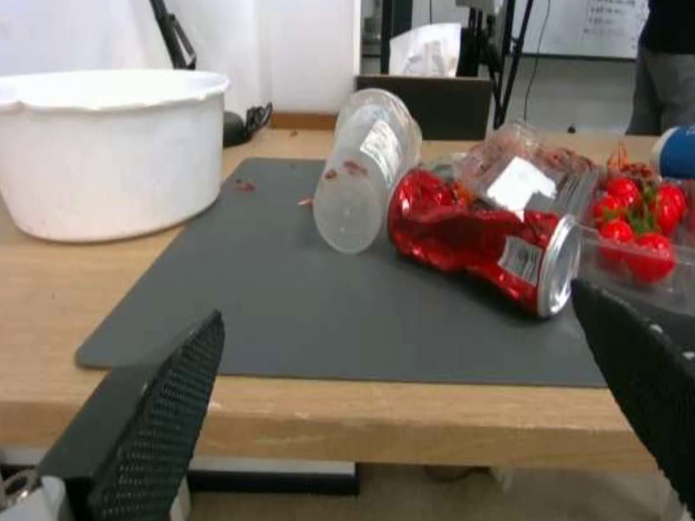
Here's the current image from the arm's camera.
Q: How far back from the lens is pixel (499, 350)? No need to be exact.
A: roughly 25 cm
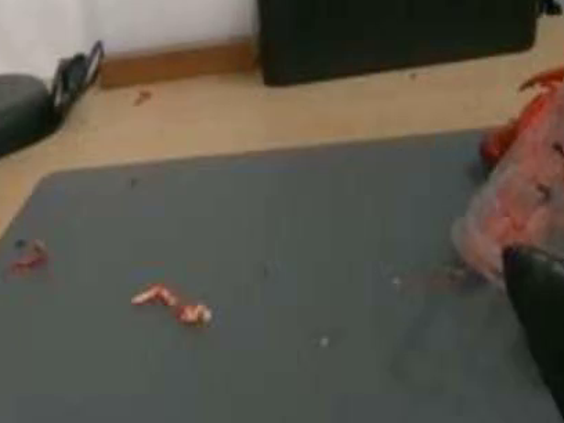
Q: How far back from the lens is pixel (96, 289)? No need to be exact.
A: roughly 33 cm
